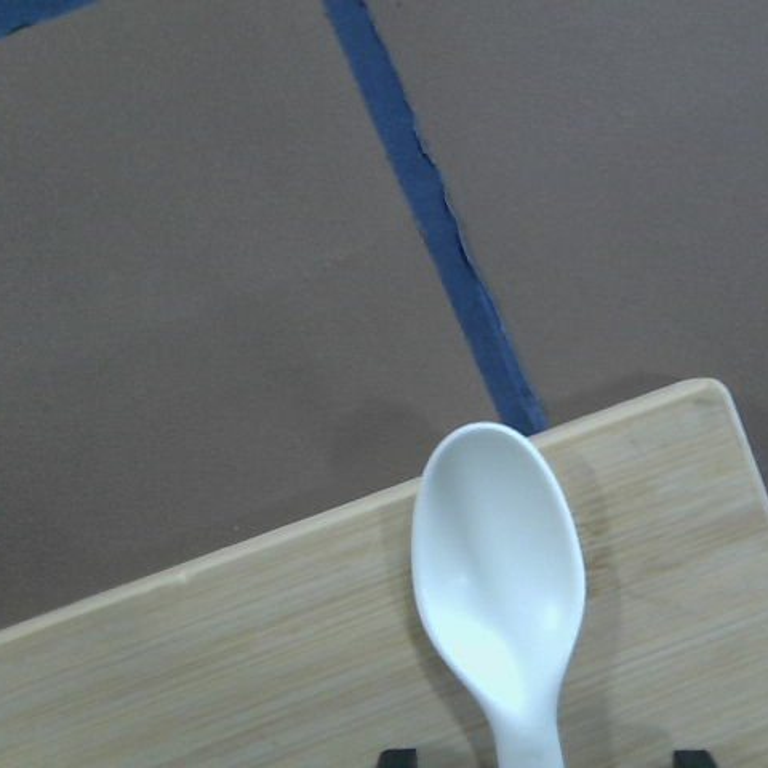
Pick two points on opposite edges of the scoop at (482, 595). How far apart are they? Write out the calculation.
Physical span ≈ 3.3 cm
Endpoints: (415, 595), (584, 595)
Apparent span = 584 - 415 = 169 px
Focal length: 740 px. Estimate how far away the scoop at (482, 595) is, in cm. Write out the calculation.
Depth = focal length · physical span / apparent span = 740 · 3.3 / 169 = 14.4 cm
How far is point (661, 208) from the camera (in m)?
0.176
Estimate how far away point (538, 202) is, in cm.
17.5
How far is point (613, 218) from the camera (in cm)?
17.5
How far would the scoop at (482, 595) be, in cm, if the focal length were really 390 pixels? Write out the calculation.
Depth = focal length · physical span / apparent span = 390 · 3.3 / 169 = 7.6 cm
